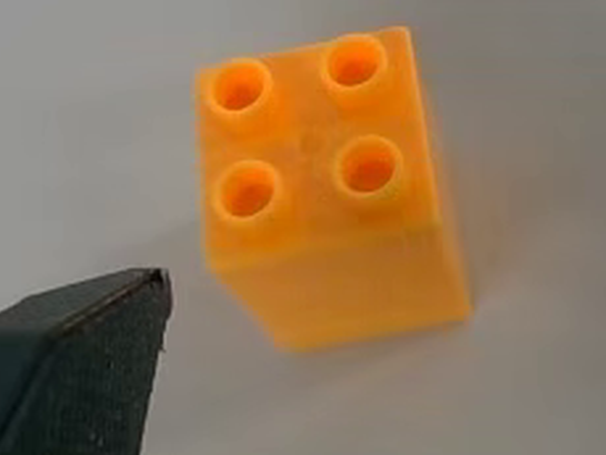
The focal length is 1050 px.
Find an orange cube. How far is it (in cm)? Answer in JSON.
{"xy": [328, 216], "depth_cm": 14.1}
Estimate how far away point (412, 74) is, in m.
0.146
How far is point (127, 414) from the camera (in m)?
0.091
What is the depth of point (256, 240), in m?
0.142
